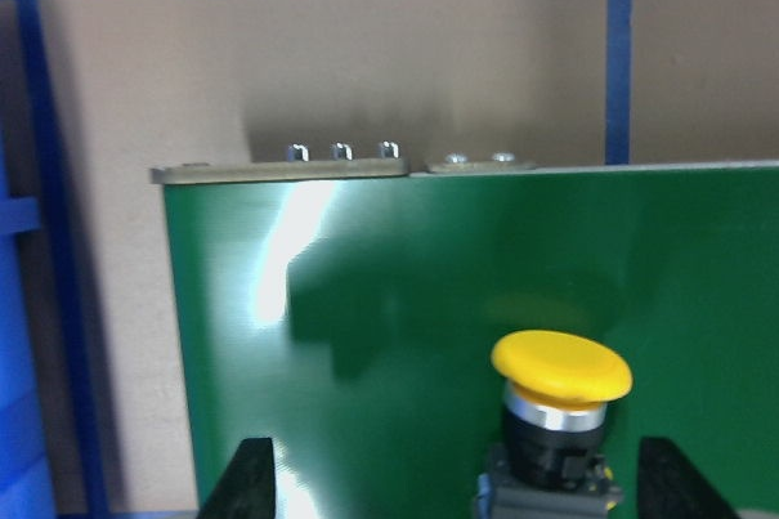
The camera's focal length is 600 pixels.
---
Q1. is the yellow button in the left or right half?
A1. right

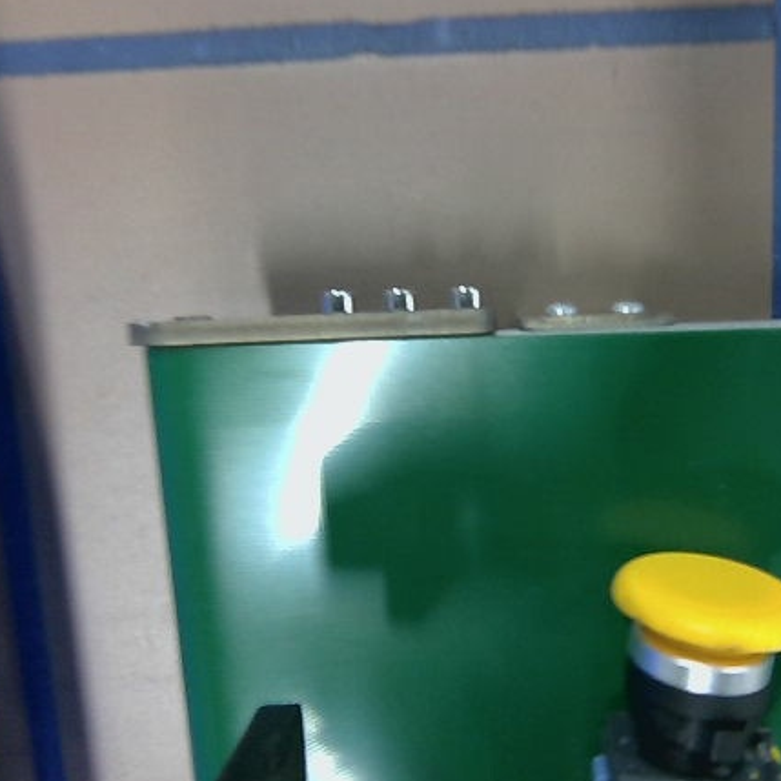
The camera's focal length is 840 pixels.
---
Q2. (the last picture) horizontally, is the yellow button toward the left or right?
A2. right

